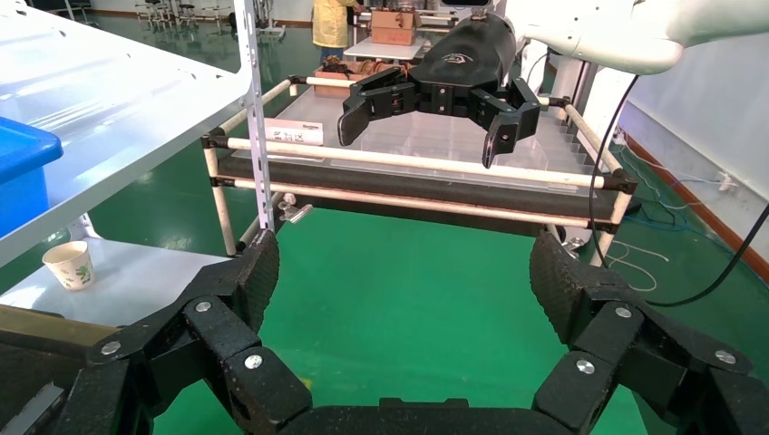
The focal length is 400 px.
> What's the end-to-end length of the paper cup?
9.8 centimeters
